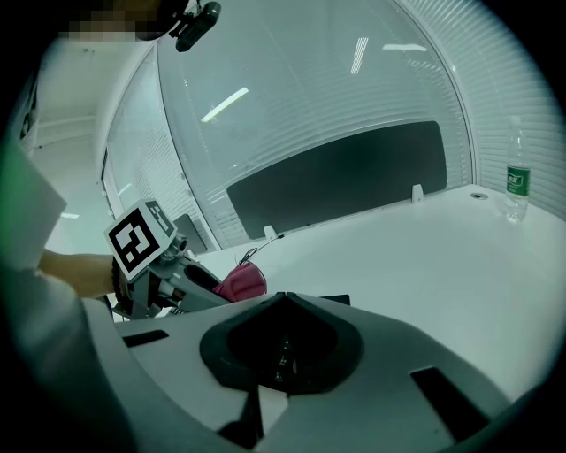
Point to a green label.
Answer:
(517, 182)

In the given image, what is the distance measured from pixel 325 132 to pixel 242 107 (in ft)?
1.04

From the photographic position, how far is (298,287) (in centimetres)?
24.4

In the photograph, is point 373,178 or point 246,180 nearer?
point 373,178

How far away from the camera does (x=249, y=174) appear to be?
48.7 centimetres

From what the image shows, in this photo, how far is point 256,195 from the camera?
1.535ft

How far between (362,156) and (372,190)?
11.2 cm

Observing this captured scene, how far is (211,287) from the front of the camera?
0.643ft

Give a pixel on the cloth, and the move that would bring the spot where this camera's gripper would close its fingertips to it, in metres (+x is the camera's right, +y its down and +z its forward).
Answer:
[241, 281], offset (-0.058, 0.029, 0.079)

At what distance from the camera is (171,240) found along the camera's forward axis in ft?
0.45

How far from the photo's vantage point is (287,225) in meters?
0.49

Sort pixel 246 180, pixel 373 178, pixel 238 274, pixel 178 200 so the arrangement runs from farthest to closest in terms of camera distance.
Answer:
1. pixel 178 200
2. pixel 246 180
3. pixel 373 178
4. pixel 238 274

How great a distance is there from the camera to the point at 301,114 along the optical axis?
0.36 m

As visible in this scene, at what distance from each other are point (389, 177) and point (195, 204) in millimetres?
809

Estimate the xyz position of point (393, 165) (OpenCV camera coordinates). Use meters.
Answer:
(0.332, -0.190, 0.323)

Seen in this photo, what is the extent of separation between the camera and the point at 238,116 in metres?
0.40

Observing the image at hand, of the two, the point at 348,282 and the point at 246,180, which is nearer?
the point at 348,282

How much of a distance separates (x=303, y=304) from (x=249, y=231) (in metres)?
0.48

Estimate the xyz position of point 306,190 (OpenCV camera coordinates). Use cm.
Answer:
(6.9, -11.7, 42.1)
